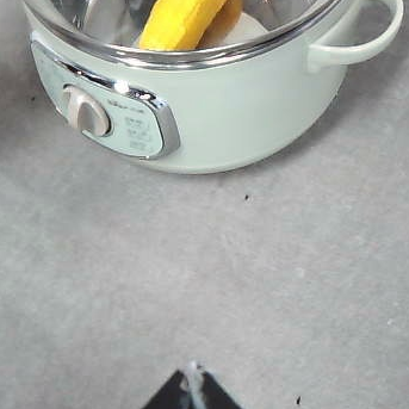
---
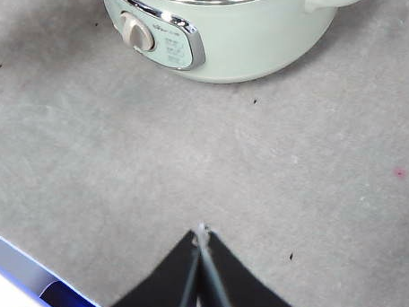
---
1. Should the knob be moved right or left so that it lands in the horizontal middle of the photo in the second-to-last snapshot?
Right.
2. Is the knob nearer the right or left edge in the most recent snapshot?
Left.
